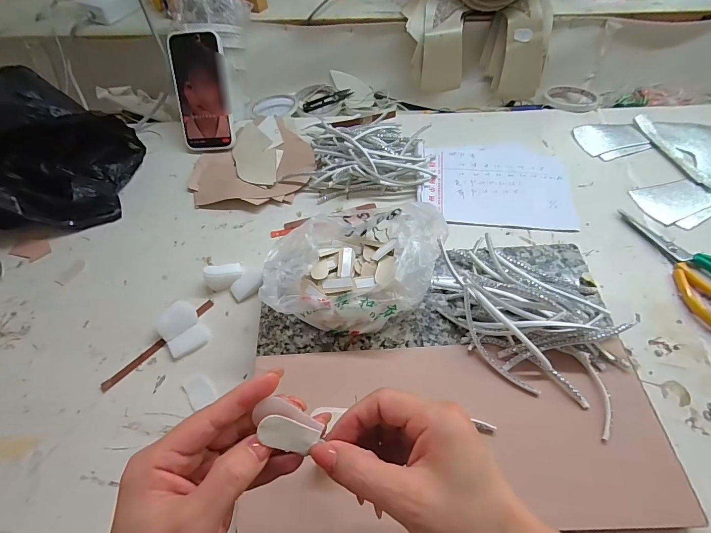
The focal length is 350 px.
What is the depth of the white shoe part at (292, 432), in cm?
20.8
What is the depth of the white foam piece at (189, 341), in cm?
39.8
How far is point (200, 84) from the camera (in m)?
0.534
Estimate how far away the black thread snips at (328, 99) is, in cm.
65.3
